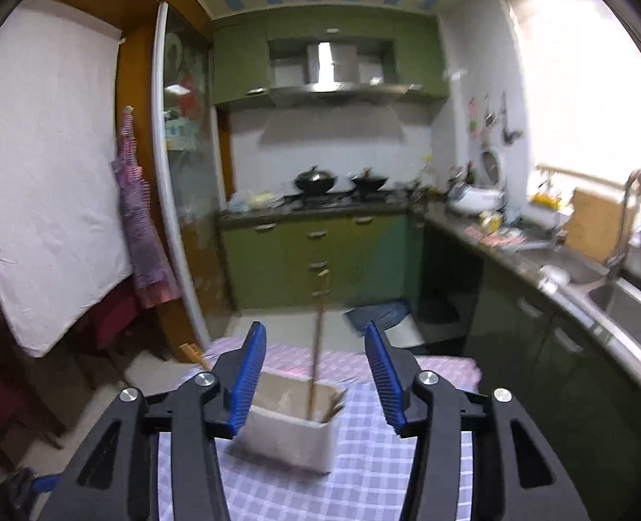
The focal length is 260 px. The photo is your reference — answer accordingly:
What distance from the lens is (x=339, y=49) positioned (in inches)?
58.29

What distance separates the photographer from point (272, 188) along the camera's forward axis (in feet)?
6.666

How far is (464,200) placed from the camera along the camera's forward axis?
1.293 meters

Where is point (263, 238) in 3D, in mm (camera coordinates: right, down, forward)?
(-381, -148, 1733)

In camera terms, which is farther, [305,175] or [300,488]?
[305,175]

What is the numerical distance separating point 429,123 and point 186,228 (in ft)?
6.904

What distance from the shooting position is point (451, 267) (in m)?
1.157

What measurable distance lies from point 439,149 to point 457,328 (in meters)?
1.513

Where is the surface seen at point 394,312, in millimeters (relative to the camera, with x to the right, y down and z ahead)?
(561, 390, 1897)

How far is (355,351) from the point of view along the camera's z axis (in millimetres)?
1571

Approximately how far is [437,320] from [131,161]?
1.810 meters

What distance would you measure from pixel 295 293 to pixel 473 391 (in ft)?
5.183

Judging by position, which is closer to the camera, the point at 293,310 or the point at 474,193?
the point at 474,193

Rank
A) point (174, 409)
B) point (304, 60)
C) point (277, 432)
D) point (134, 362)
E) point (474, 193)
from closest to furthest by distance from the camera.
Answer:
1. point (174, 409)
2. point (277, 432)
3. point (474, 193)
4. point (134, 362)
5. point (304, 60)

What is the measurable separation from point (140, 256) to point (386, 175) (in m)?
1.932

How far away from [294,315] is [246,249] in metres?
0.631

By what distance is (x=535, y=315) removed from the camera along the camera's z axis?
56.2 centimetres

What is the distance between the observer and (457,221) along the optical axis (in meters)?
1.246

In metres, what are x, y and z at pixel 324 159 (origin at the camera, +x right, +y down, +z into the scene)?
(0.037, -0.835, 2.069)

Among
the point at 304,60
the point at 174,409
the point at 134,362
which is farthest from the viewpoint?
the point at 304,60

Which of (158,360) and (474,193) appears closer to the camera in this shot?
(474,193)

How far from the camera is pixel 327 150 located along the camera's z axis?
6.705ft

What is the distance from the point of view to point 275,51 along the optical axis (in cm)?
155.7
